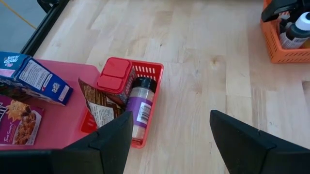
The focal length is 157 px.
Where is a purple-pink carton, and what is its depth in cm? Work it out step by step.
Location: (17, 120)
Opposite edges: (20, 144), (21, 102)
Size in pixels = sqrt((21 - 20)^2 + (144 - 102)^2) = 42 px
True size: about 7.7 cm
Depth = focal length * true size / size in pixels = 157 * 7.7 / 42 = 28.8 cm
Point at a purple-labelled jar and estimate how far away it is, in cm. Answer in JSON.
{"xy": [139, 104], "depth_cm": 27.0}
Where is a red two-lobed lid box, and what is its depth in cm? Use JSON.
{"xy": [114, 76], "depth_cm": 25.7}
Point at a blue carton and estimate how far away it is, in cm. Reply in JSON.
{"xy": [37, 79], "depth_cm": 26.2}
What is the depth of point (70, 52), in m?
0.407
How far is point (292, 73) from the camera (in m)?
0.316
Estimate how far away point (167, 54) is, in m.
0.370
